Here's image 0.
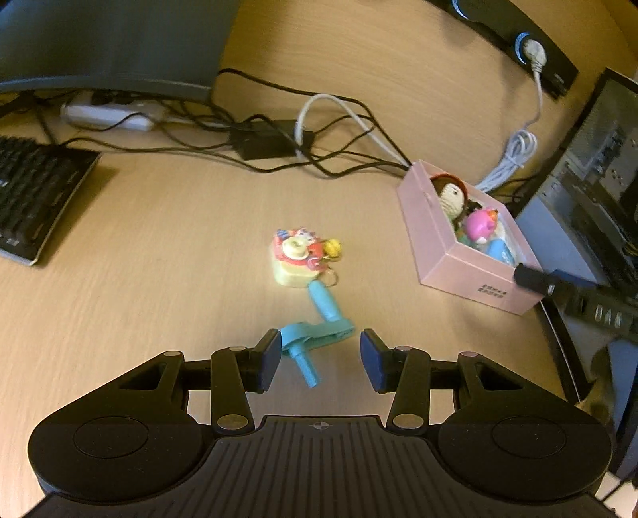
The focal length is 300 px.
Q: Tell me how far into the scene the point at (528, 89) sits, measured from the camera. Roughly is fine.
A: ~37 cm
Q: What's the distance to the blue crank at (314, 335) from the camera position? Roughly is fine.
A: ~21 cm
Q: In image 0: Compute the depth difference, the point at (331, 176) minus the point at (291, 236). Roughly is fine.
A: ~13 cm
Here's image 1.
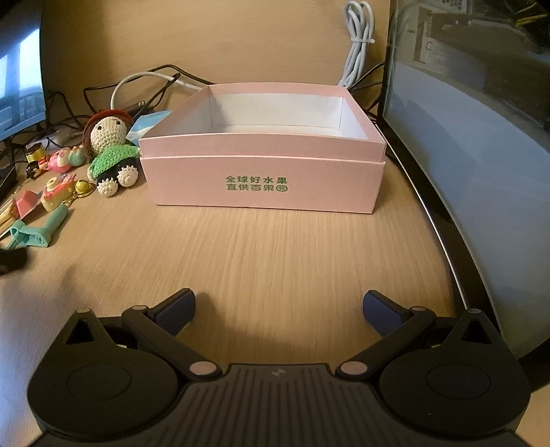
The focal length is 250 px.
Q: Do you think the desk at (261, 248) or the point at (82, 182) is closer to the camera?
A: the desk at (261, 248)
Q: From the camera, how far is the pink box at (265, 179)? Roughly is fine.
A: ~20 cm
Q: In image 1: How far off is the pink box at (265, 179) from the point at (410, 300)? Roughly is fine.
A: ~14 cm
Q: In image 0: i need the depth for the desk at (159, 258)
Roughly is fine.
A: ~23 cm
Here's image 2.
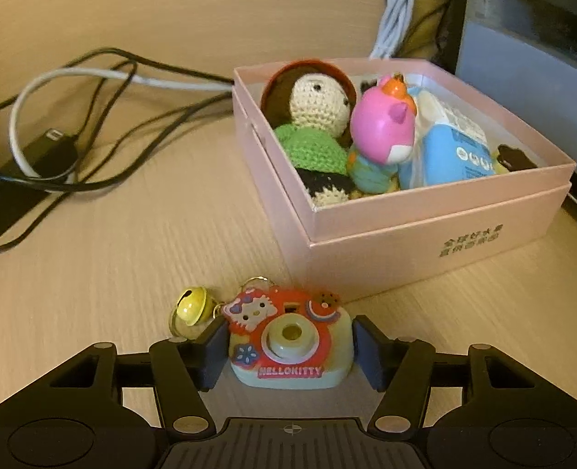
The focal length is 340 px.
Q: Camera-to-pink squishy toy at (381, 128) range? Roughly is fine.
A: ~17 cm
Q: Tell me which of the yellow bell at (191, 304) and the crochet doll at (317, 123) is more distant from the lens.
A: the crochet doll
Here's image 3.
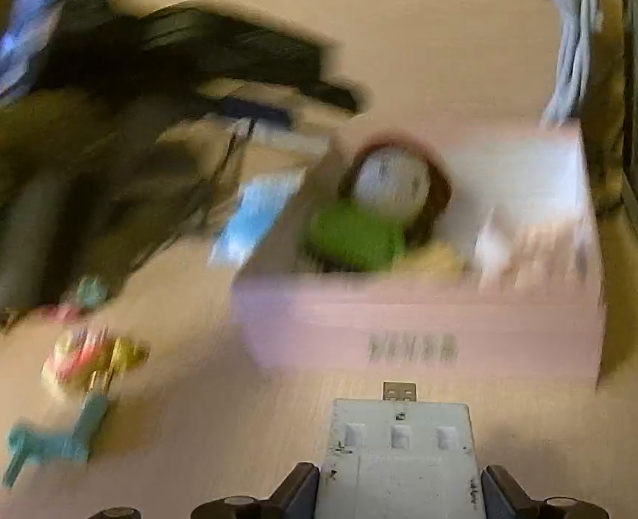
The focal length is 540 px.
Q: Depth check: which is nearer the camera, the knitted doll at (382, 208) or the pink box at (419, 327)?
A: the pink box
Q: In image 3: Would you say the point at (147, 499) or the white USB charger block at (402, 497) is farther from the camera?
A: the point at (147, 499)
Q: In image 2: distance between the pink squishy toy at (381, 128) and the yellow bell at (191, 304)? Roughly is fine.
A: ~13 cm
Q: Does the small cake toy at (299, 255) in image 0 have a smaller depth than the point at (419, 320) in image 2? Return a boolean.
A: false
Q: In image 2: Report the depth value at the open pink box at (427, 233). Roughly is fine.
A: ~16 cm
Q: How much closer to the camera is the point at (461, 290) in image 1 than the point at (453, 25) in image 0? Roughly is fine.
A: 17 cm
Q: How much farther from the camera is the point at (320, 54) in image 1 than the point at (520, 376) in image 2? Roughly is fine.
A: 27 cm
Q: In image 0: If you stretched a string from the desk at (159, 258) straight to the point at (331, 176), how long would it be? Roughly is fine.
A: ~26 cm
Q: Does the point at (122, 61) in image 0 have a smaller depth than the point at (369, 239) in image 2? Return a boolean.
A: false
